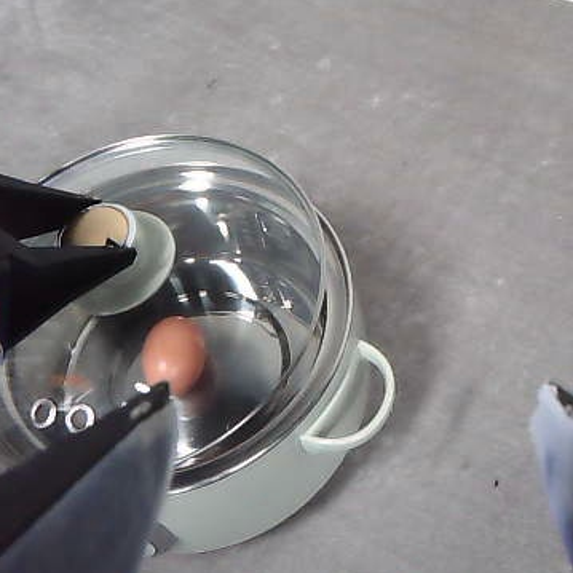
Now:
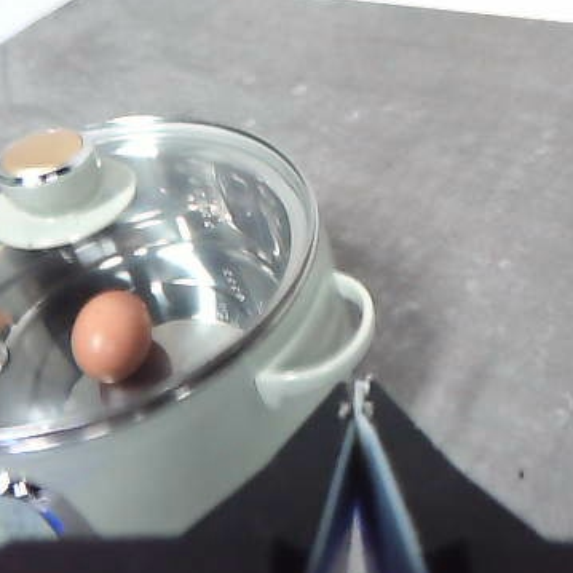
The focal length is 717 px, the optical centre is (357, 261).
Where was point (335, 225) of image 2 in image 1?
[355, 227]
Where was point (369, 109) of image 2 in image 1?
[389, 95]
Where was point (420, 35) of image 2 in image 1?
[442, 6]
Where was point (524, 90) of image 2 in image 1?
[536, 88]
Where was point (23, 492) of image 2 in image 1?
hidden
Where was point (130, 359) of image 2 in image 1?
[190, 380]
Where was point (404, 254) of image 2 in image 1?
[414, 264]
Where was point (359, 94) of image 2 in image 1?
[381, 76]
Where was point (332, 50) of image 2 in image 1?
[356, 15]
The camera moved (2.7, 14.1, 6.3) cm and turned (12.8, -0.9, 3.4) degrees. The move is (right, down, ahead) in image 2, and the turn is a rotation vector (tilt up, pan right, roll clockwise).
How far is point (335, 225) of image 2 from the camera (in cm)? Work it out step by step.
In image 1: (355, 227)
Lens distortion: small
Without the rotation = (355, 227) rotated by (-12.8, 0.9, -3.4) degrees = (369, 388)
Parallax in y = 388 - 225 = 163 px
Pixels from centre = 388 - 261 = 127 px
Depth = (focal length · move down - pixels from centre · move ahead) / parallax = (717 · 14.1 - 127 · 6.3) / 163 = (10109.7 - 800.1) / 163 = 9309.6 / 163 = 57.1 cm
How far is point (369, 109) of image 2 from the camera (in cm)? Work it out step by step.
In image 1: (389, 95)
Lens distortion: small
Without the rotation = (389, 95) rotated by (-12.8, 0.9, -3.4) degrees = (394, 256)
Parallax in y = 256 - 109 = 147 px
Pixels from centre = 256 - 261 = -5 px
Depth = (focal length · move down - pixels from centre · move ahead) / parallax = (717 · 14.1 - (-5) · 6.3) / 147 = (10109.7 - (-31.5)) / 147 = 10141.2 / 147 = 69.0 cm
